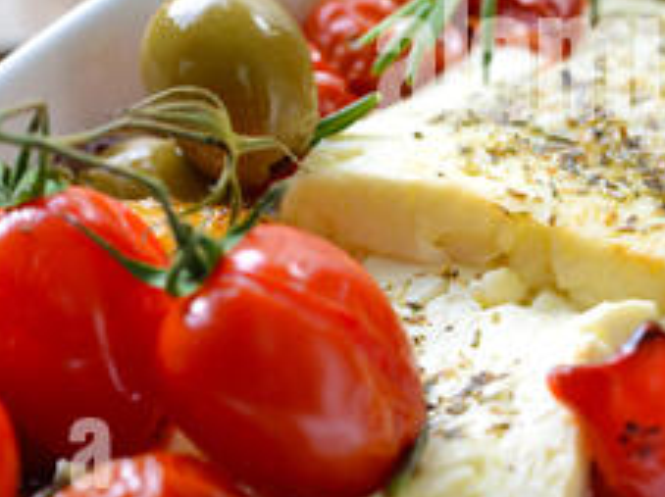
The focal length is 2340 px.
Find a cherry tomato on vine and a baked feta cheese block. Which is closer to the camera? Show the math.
Cherry tomato on vine: at (63, 319), depth ≈ 27.6 cm
Baked feta cheese block: at (584, 163), depth ≈ 31.3 cm
Compare the depths: 27.6 < 31.3
Closer to the camera: cherry tomato on vine
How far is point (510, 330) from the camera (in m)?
0.29
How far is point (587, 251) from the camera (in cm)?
29.7
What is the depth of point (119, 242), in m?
0.28
